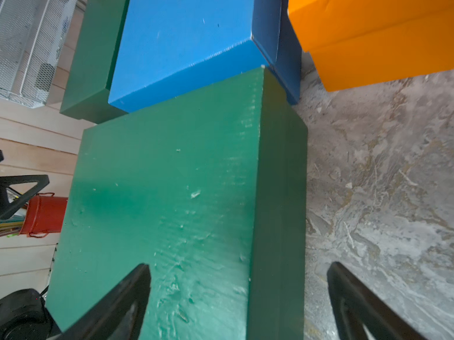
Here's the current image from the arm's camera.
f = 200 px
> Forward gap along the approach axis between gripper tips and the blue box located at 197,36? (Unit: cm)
About 17.0 centimeters.
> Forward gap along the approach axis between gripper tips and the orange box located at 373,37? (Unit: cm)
About 10.8 centimeters.
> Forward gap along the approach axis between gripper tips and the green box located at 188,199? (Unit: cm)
About 6.8 centimeters.
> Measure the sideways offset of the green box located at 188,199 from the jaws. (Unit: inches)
1.7 inches left, approximately.
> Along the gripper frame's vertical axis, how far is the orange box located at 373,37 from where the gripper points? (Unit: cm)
Go 10.0 centimeters up.
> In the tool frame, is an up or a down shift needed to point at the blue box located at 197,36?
You'd move up.
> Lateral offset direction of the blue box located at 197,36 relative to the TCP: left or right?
Confirmed: left.
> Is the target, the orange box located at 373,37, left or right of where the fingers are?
Right, that's it.
